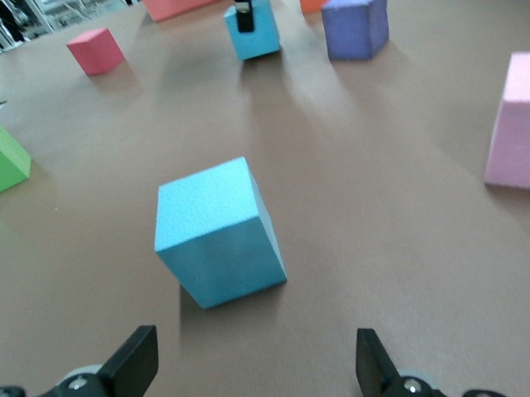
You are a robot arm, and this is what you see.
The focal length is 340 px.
[request] How far must the end effector move forward until its tips are level with the purple cube at column 355, row 24? (in centimeters) Tell me briefly.
[reply] Estimated 25.5 cm.
[request] What direction, left or right, puts the gripper in line with the purple cube at column 355, row 24? Tell me briefly.
[reply] Going by the photo, right.
